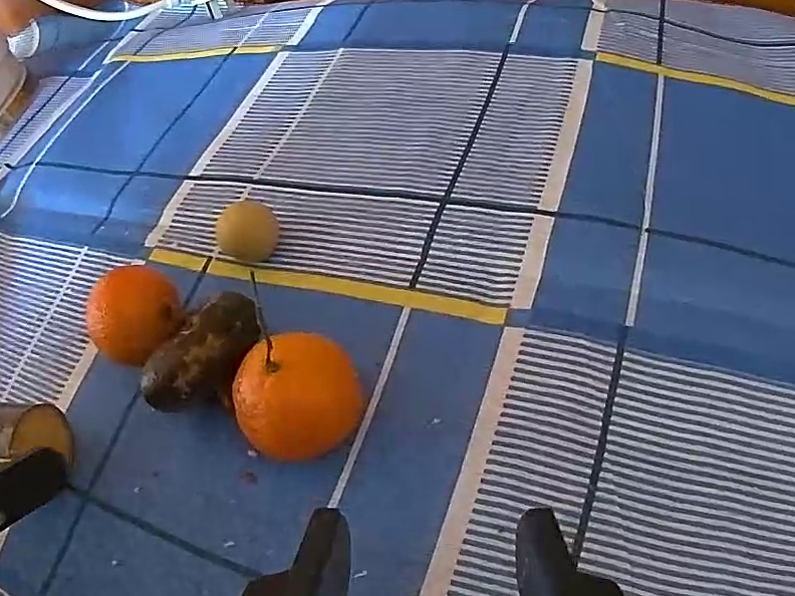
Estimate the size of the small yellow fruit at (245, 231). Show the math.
Actual span ~ 2.5 cm
Endpoints: (235, 259), (258, 202)
Apparent span = sqrt((258 - 235)**2 + (259 - 202)**2) = 61 px
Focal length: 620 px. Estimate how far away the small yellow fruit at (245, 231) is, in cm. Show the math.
Distance from the camera = focal length * actual span / apparent span = 620 * 2.5 / 61 = 25.4 cm
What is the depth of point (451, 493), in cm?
18.6
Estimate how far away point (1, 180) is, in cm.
31.8
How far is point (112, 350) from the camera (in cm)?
21.0
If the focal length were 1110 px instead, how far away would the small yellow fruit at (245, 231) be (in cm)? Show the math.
Distance from the camera = focal length * actual span / apparent span = 1110 * 2.5 / 61 = 45.5 cm
